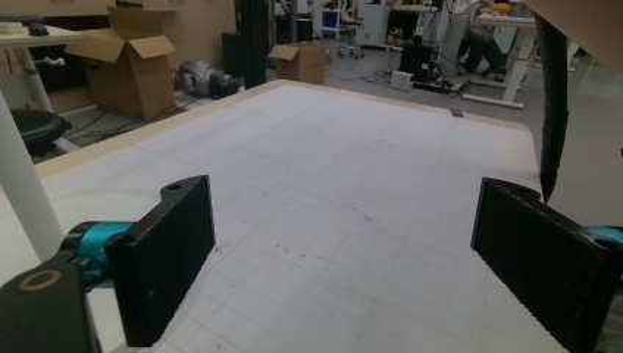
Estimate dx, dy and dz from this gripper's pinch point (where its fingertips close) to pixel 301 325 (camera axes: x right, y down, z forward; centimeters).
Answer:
(-1.6, 9.4, 10.4)

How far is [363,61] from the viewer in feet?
13.618

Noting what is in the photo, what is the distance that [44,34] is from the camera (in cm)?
124.6

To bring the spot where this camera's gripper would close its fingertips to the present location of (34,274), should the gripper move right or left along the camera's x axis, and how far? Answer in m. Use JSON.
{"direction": "left", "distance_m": 0.060}

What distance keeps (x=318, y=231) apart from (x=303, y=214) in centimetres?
3.0

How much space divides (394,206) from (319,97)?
0.380 meters

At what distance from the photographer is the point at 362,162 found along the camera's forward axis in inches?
16.65

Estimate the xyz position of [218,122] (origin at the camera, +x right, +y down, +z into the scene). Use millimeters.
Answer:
(-152, -87, 518)

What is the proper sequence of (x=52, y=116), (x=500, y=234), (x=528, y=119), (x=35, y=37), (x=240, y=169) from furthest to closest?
(x=528, y=119) > (x=35, y=37) > (x=52, y=116) > (x=240, y=169) > (x=500, y=234)

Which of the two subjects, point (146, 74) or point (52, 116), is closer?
point (52, 116)

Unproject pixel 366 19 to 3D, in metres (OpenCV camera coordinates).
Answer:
(0.746, -2.125, 4.314)

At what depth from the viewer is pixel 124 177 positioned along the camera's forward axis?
0.369 metres

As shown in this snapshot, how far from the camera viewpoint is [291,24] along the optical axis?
3704 millimetres

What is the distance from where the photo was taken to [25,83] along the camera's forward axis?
1546mm

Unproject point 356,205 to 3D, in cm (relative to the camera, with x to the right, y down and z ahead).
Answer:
(4.7, 3.1, 34.0)

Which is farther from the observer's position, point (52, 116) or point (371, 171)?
point (52, 116)

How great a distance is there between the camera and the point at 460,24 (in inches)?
119.31

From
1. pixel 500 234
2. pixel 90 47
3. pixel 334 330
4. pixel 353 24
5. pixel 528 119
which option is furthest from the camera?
pixel 353 24

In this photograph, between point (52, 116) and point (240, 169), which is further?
point (52, 116)

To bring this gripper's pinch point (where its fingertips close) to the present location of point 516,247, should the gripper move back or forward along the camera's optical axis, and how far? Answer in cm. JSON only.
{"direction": "back", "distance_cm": 3.3}

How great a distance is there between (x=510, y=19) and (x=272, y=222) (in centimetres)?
310.3

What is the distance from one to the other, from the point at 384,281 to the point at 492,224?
6.96 inches

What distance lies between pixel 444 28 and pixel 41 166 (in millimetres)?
3454

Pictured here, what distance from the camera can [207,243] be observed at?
9.4 cm

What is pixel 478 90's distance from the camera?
127.32 inches

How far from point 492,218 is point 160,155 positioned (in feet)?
1.361

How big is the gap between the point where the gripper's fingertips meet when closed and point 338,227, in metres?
0.199
